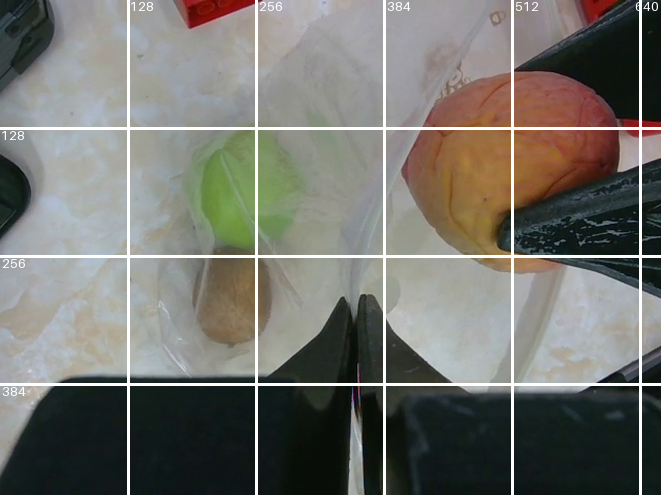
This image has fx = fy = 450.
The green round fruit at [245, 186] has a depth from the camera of 12.1 in.
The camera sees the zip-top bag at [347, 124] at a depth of 14.3 in.
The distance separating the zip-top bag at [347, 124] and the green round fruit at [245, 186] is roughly 4.2 in.
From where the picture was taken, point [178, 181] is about 13.4 in away.
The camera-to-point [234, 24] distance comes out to 13.9 in.
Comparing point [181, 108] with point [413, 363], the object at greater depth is point [181, 108].
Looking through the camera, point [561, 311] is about 16.3 in away.
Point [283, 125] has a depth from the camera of 13.8 in.
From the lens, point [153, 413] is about 1.3 in away.
